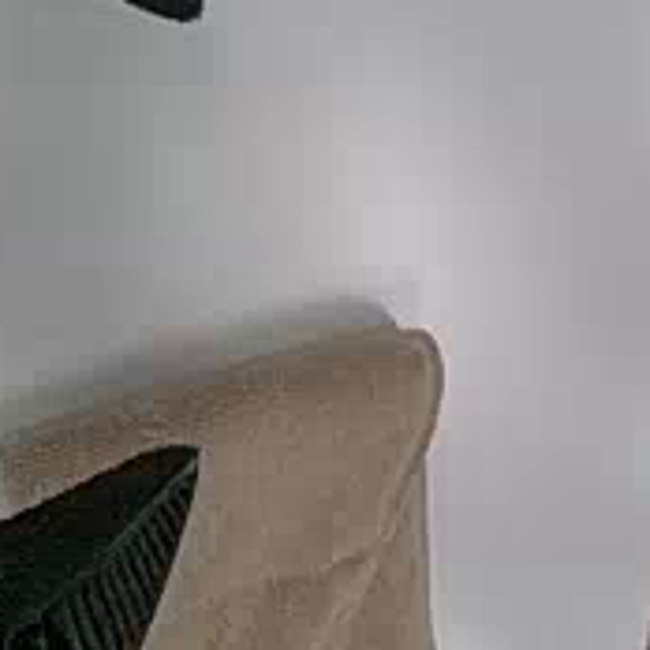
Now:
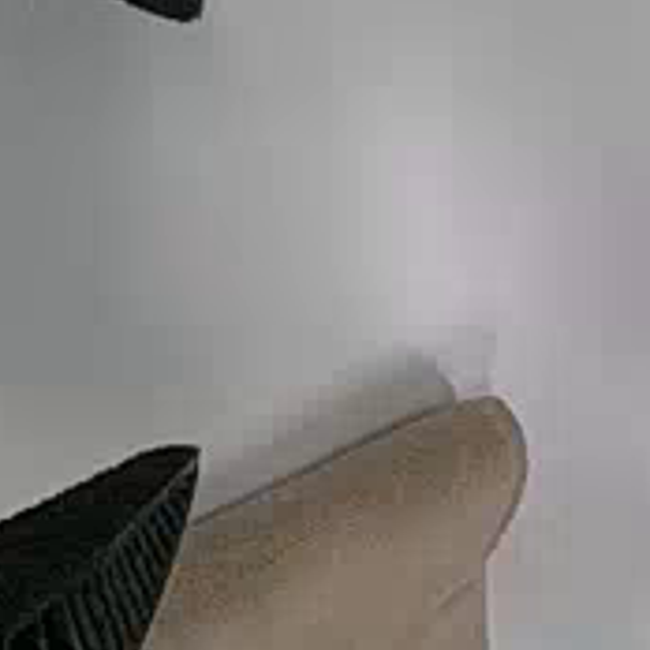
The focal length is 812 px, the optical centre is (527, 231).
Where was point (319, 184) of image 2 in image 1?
[263, 180]
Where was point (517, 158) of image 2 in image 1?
[459, 159]
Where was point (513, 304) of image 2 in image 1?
[459, 299]
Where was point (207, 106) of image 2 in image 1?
[152, 104]
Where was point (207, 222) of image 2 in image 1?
[153, 213]
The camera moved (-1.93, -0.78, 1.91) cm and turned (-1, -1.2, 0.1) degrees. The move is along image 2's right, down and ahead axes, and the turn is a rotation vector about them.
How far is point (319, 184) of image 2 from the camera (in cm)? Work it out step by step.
Same point in image 1: (263, 180)
Lens distortion: small
With the camera's turn undone = (263, 180) rotated by (1, 1.2, -0.1) degrees = (281, 167)
Disparity in x = 281 - 319 = -38 px
Pixels from centre = 281 - 527 = -246 px
Depth = (focal length * move right - pixels from centre * move ahead) / disparity = (812 * (-1.93) - (-246) * 1.91) / (-38) = (-1567.16 - (-469.86)) / (-38) = -1097.3 / (-38) = 28.9 cm
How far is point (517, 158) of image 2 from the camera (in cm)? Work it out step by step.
Same point in image 1: (459, 159)
Lens distortion: small
With the camera's turn undone = (459, 159) rotated by (1, 1.2, -0.1) degrees = (476, 145)
Disparity in x = 476 - 517 = -41 px
Pixels from centre = 476 - 527 = -51 px
Depth = (focal length * move right - pixels from centre * move ahead) / disparity = (812 * (-1.93) - (-51) * 1.91) / (-41) = (-1567.16 - (-97.41)) / (-41) = -1469.75 / (-41) = 35.8 cm
